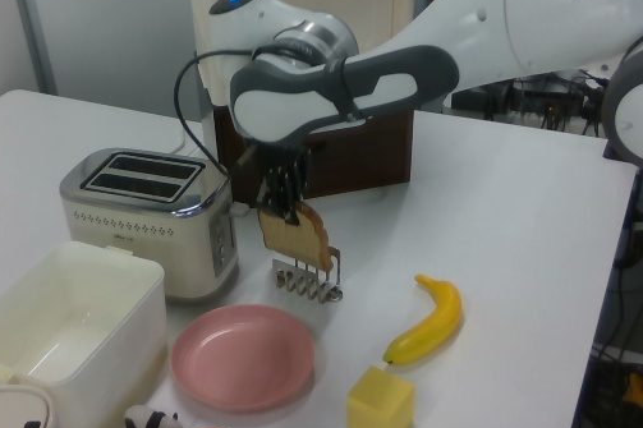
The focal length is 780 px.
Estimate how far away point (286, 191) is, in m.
1.062
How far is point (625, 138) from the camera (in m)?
0.618
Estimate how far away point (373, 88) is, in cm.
75.8
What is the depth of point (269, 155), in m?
1.011
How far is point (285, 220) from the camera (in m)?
1.108
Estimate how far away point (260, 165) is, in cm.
102.8
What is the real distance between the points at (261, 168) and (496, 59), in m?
0.387
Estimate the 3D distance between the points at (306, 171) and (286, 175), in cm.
6.5
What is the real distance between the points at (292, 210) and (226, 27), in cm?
30.3
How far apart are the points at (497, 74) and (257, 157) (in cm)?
36.8
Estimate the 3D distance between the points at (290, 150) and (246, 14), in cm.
20.3
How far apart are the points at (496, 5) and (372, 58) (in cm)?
12.1
